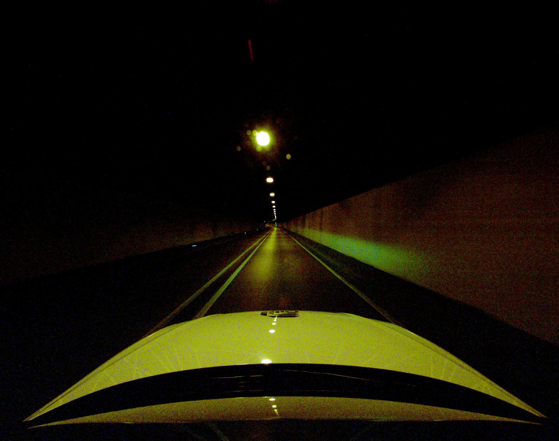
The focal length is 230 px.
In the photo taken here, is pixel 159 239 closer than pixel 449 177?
No

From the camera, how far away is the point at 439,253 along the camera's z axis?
464cm

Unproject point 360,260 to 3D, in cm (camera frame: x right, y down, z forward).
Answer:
(306, 152, 886)

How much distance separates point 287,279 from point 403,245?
3180mm

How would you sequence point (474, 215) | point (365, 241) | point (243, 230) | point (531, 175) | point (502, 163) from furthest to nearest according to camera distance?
point (243, 230) > point (365, 241) > point (474, 215) > point (502, 163) > point (531, 175)

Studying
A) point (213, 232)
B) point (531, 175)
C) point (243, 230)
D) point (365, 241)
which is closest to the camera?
point (531, 175)

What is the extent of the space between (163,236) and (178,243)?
2097 mm

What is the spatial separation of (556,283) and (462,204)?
5.70ft

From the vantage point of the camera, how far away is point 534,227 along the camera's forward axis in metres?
2.96

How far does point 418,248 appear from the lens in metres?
5.32

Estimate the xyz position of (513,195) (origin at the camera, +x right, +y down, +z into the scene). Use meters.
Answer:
(3.20, -0.34, 3.24)

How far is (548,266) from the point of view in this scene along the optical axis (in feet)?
9.14

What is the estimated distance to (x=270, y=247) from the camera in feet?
53.4

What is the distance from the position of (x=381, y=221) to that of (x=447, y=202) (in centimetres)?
270

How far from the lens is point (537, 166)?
116 inches

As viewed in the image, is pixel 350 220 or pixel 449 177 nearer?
pixel 449 177

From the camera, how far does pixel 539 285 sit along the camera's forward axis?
113 inches

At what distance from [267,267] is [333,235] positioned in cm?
585

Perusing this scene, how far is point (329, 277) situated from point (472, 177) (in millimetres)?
4144

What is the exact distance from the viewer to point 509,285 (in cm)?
324

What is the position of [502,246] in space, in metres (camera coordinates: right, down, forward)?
(3.18, 0.36, 3.36)

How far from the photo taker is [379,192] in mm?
7398
